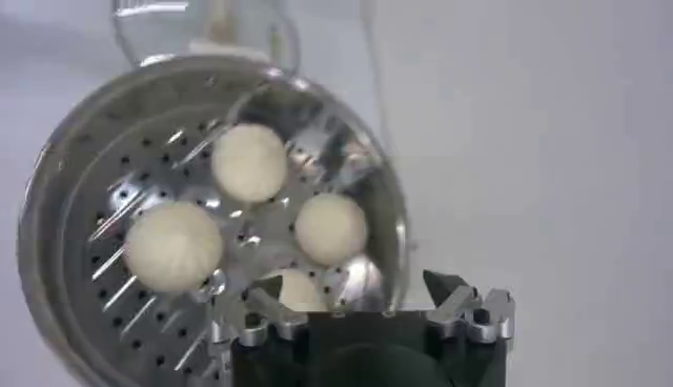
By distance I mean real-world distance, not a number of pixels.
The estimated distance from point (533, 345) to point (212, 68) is 46.3 cm.
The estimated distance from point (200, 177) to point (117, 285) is 11.6 cm.
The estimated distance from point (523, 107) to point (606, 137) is 10.6 cm.
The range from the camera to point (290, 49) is 60.9 cm.
